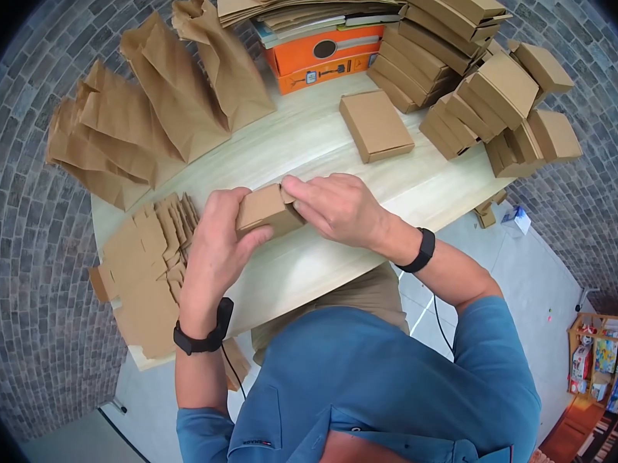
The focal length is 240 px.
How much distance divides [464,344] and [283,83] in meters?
0.578

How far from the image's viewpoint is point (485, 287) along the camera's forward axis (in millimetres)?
265

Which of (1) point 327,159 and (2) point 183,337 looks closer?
(2) point 183,337

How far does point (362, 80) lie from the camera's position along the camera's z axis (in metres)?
0.471

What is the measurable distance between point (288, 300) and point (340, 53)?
511 millimetres

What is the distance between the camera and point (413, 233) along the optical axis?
0.989 feet

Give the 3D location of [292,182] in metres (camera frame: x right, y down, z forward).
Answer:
(-0.019, -0.059, 0.281)

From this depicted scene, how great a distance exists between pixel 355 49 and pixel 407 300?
3.940 ft

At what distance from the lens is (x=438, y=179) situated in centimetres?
42.8

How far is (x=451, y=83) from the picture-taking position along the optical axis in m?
0.333

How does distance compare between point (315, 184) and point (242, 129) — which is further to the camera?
point (242, 129)

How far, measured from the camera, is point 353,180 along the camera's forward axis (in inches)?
11.02

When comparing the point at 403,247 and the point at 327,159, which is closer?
the point at 403,247

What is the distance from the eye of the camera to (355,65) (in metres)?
0.451

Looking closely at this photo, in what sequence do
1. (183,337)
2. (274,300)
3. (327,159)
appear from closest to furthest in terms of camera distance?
(183,337) < (274,300) < (327,159)

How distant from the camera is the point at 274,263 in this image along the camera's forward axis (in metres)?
0.413

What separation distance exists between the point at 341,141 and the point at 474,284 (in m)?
0.357

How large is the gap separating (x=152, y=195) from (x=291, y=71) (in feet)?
1.335

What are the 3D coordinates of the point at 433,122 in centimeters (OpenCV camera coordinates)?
(24.5, -21.9, 38.7)

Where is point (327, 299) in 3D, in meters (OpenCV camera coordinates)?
(0.042, 0.155, 0.523)

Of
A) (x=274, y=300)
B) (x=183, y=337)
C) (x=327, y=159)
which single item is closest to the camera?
(x=183, y=337)

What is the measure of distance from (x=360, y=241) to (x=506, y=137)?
0.417m

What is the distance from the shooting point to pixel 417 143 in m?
0.438
